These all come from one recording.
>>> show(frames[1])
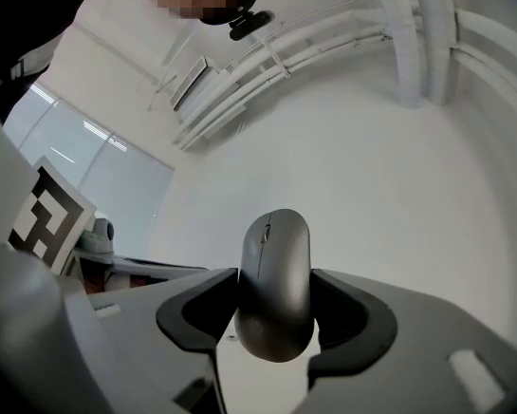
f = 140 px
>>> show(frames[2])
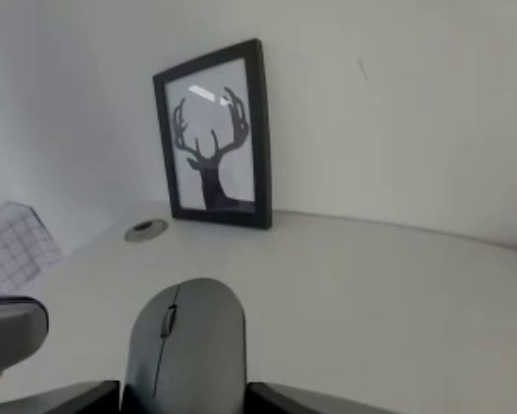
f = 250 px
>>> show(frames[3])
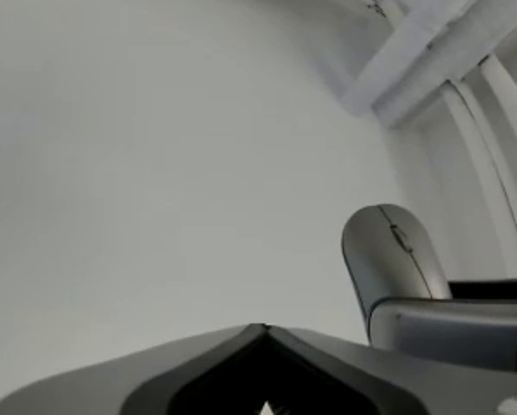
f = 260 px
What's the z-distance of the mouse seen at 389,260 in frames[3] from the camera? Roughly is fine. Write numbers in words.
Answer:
eleven centimetres
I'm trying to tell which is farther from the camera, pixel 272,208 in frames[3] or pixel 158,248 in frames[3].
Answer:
pixel 272,208 in frames[3]
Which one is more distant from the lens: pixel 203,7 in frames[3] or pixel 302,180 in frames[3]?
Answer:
pixel 203,7 in frames[3]
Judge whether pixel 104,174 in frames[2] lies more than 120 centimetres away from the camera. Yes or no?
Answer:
no
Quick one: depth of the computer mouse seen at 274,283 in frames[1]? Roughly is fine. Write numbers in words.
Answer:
nine centimetres
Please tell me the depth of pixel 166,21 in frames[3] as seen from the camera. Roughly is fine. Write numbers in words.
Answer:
ninety-eight centimetres
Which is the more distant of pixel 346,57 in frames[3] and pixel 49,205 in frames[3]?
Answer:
pixel 346,57 in frames[3]
